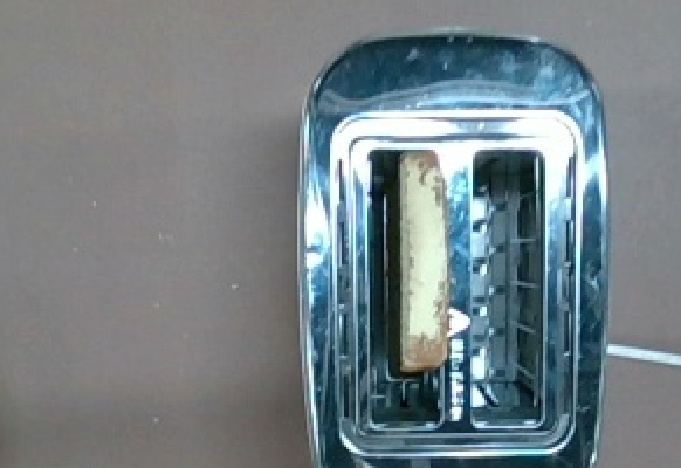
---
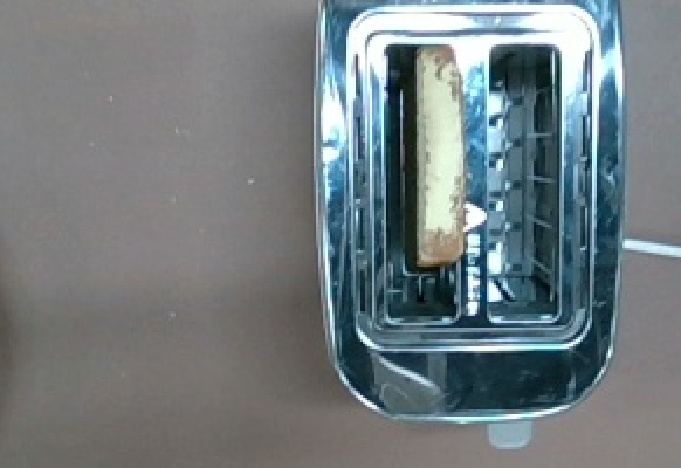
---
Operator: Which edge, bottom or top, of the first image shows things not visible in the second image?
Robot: top
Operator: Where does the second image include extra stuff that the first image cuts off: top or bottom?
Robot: bottom
